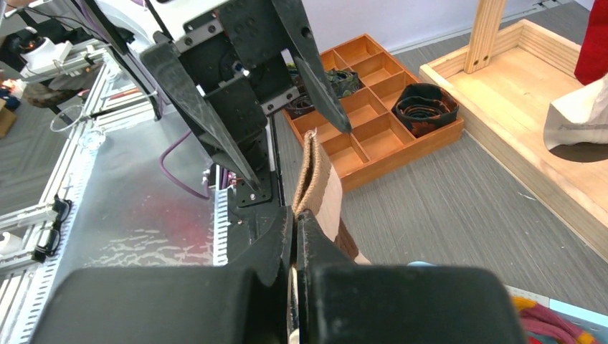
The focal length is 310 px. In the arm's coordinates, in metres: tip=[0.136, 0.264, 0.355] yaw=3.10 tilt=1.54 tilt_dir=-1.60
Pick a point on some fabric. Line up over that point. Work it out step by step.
Fabric: at (317, 197)
Going straight down, the gripper lands at: (352, 342)
Offset right in the picture ≈ 0.012 m (as if seen from straight overhead; perspective puts the point's pixel left of the landing spot)
Offset up in the picture ≈ 0.009 m
Picture right, in the arm's axes = (cos(yaw), sin(yaw)) = (cos(3.10), sin(3.10)) = (-0.999, 0.042)
Picture up, in the arm's axes = (-sin(yaw), cos(yaw)) = (-0.042, -0.999)
Move = offset right × picture right + offset up × picture up = 0.012 × (-0.999, 0.042) + 0.009 × (-0.042, -0.999) = (-0.012, -0.008) m
Target = tip + move = (0.136, 0.264) + (-0.012, -0.008) = (0.124, 0.256) m
Length of the move = √((-0.012)² + (-0.008)²) = 0.014 m
Lined up to begin with (within 0.02 m)? 0.014 < 0.02, so yes
